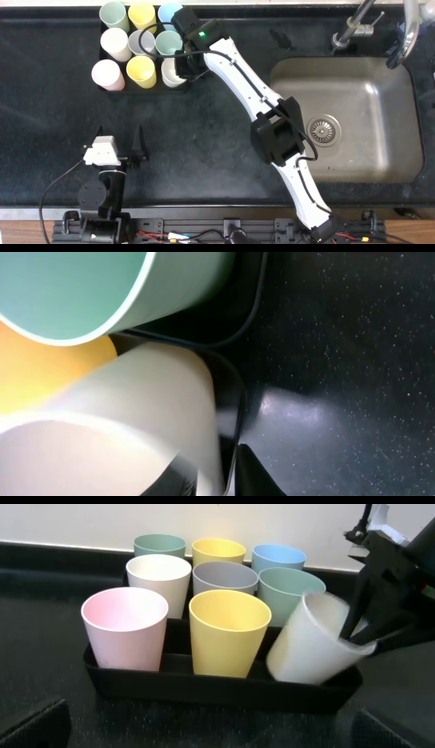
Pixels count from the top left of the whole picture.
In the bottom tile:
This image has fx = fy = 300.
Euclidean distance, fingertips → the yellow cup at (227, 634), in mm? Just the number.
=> 161
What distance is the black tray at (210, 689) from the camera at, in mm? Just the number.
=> 278
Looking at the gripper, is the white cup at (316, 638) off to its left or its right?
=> right
